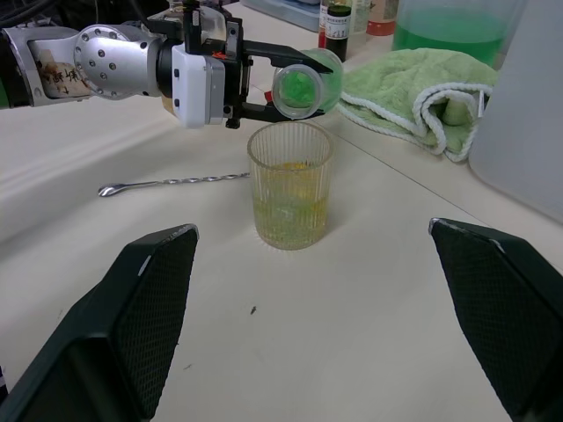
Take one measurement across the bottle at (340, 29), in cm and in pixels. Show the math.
Real size ≈ 3.8 cm
Endpoints: (326, 29), (349, 30)
Apparent size = √((349 - 326)² + (30 - 29)²) = 23 px
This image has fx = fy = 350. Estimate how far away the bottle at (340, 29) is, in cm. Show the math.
Distance from the camera = focal length × real size / apparent size = 350 × 3.8 / 23 = 57.8 cm
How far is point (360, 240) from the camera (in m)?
0.329
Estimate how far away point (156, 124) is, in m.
0.462
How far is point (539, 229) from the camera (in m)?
0.337
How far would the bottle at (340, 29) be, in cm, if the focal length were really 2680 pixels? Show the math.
Distance from the camera = focal length × real size / apparent size = 2680 × 3.8 / 23 = 442.8 cm
